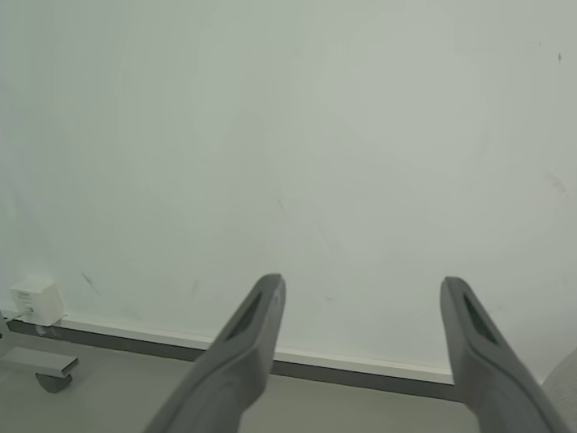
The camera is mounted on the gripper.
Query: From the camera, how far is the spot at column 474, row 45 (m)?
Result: 0.504
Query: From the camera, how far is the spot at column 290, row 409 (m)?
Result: 0.737
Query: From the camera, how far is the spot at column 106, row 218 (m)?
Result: 0.860
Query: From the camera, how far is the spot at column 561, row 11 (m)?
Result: 0.452
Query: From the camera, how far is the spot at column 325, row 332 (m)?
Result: 0.753
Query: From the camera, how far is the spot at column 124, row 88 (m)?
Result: 0.742
